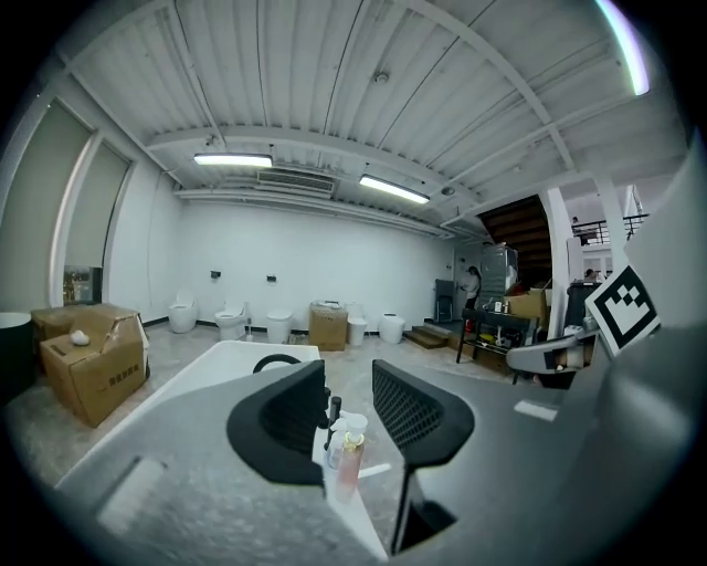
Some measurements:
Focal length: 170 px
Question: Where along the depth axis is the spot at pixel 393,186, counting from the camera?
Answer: Estimated at 2.245 meters.

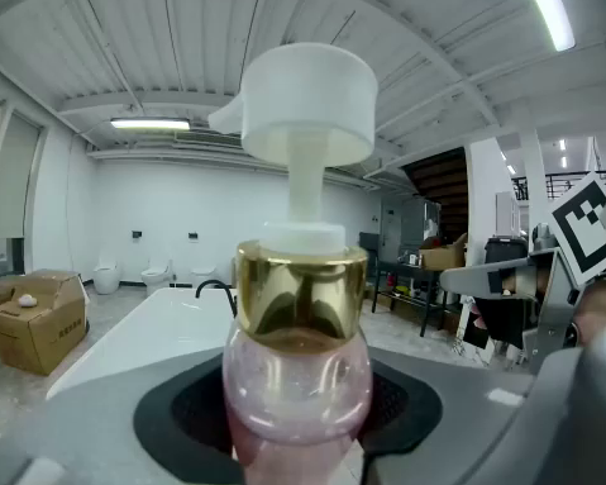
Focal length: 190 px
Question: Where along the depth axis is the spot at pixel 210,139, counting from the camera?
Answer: Estimated at 2.843 meters.

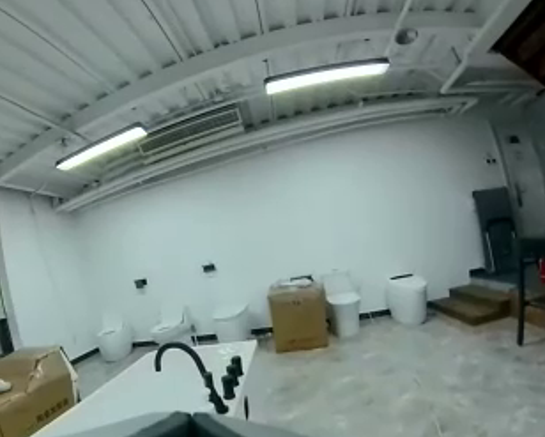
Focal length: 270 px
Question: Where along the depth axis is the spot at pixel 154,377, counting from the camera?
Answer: Estimated at 1.261 meters.

